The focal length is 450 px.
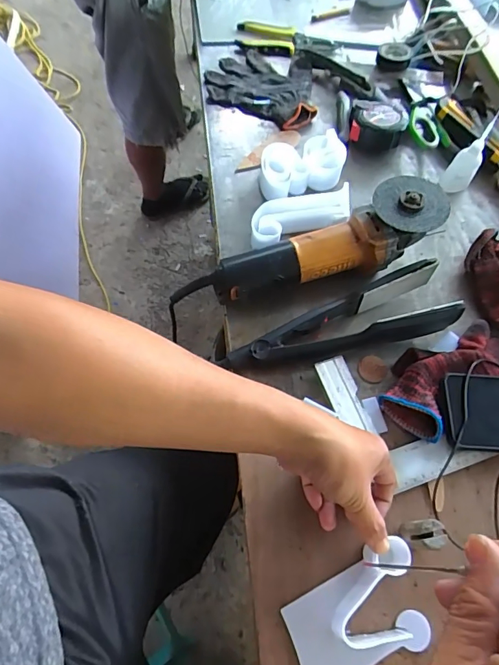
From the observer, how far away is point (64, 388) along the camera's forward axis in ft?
0.862

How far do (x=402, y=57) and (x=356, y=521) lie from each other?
2.519ft

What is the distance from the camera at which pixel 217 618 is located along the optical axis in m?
1.047

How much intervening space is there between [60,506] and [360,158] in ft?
2.095

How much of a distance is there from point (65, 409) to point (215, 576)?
0.989 meters

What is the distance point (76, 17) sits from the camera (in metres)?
1.911

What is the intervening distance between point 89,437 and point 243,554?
3.122ft

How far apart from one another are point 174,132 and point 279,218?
0.634 m

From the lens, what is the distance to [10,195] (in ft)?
4.181

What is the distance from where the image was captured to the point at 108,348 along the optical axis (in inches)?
10.65

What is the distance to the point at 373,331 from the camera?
1.661ft

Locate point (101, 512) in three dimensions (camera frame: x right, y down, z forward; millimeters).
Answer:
(-143, 174, 434)

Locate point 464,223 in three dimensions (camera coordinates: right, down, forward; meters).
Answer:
(0.311, -0.158, 0.650)

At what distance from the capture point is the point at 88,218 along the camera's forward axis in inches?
58.29

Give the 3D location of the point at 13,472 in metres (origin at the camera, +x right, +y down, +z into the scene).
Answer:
(-0.235, 0.140, 0.448)

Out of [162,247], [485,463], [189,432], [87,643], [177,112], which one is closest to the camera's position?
[189,432]

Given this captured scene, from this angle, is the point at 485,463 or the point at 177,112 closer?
the point at 485,463

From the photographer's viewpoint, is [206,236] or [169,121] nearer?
[169,121]

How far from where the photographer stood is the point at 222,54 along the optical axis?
30.76 inches

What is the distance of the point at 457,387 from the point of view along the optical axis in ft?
1.587

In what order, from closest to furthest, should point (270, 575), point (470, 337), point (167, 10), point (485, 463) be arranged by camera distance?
point (270, 575)
point (485, 463)
point (470, 337)
point (167, 10)

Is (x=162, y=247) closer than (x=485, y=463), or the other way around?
(x=485, y=463)

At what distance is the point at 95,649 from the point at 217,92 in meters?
0.734
